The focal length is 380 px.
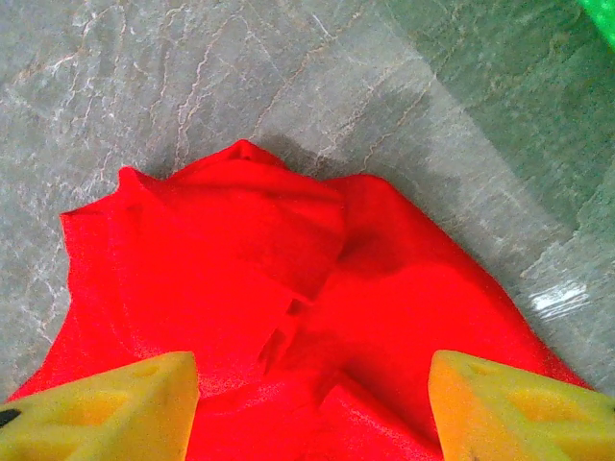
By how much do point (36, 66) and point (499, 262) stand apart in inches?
9.31

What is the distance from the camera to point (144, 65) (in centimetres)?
17.1

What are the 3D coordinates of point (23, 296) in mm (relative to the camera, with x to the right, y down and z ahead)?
(-175, 42, 226)

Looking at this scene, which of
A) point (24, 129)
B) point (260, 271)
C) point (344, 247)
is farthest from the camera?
point (24, 129)

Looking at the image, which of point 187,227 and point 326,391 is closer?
point 187,227

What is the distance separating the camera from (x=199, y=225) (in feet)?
0.445

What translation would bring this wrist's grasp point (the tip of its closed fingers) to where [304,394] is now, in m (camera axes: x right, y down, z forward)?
(-0.004, 0.040, 0.076)

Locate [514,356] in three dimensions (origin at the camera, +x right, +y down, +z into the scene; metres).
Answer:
(0.081, 0.052, 0.149)

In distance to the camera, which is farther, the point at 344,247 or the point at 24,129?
the point at 24,129

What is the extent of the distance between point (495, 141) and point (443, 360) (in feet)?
0.330

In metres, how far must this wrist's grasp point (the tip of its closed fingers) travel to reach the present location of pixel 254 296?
0.049

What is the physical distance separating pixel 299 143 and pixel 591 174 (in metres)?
0.117

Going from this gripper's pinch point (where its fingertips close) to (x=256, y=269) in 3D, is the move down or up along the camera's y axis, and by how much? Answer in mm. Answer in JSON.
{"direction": "up", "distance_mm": 20}

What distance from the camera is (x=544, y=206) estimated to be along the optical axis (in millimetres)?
151

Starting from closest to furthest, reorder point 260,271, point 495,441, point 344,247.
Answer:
point 495,441 < point 260,271 < point 344,247

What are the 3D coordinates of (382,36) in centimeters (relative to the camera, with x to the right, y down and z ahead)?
(2.8, -7.5, 14.7)

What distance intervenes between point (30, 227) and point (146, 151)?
0.299 ft

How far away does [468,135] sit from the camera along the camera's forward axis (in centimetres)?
15.0

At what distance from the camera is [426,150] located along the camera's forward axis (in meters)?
0.155

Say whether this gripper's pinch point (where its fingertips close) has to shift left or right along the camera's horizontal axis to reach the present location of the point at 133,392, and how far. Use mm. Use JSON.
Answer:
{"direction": "left", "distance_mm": 34}

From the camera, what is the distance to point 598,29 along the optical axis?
13.2 cm

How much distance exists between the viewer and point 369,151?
16.0cm

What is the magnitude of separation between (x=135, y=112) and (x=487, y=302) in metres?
0.179

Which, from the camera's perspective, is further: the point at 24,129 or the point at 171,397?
the point at 24,129

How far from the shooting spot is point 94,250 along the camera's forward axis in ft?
0.532

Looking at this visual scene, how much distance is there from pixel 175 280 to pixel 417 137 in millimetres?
111

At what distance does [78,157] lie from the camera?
0.191 metres
